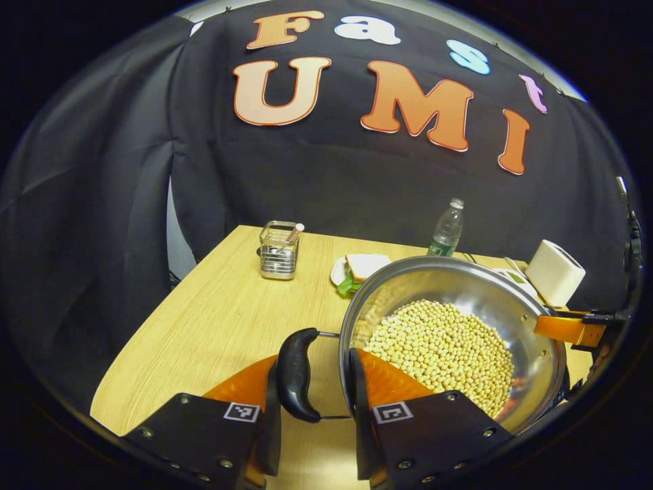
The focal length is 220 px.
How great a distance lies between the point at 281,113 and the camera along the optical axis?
1.831 ft

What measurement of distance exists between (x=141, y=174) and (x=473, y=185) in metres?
1.079

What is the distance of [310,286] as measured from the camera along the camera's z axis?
1.378 feet

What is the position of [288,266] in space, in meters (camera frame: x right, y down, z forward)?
(-0.075, 0.048, 0.419)

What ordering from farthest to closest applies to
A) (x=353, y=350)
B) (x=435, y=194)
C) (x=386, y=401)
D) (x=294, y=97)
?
1. (x=435, y=194)
2. (x=294, y=97)
3. (x=353, y=350)
4. (x=386, y=401)

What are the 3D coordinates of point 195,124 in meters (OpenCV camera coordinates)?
(-0.451, -0.486, 0.549)

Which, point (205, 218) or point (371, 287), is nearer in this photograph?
point (371, 287)

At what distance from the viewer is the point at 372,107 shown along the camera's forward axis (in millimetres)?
525

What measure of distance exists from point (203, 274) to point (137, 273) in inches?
14.84

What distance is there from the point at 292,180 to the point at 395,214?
36.8cm

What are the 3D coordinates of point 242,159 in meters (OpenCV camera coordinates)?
(-0.283, -0.334, 0.652)

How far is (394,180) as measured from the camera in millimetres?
647

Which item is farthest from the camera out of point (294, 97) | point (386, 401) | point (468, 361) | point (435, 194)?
point (435, 194)

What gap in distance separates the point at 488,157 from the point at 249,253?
80.7 cm

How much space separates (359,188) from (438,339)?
1.880ft

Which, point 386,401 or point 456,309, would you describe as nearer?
point 386,401

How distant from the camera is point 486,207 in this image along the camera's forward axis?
605 mm

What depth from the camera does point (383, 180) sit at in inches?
25.59

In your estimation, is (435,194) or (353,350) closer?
(353,350)

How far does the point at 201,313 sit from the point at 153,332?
9.3 centimetres

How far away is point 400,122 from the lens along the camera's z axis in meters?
0.542

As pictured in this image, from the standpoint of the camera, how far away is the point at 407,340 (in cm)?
19.9

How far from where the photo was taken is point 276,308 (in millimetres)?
346
